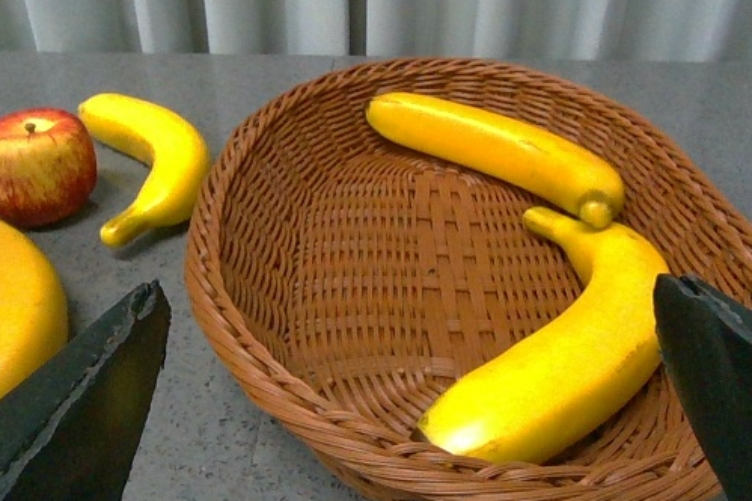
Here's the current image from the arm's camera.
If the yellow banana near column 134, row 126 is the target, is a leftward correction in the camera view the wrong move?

No

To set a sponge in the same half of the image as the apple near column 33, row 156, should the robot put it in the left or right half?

Left

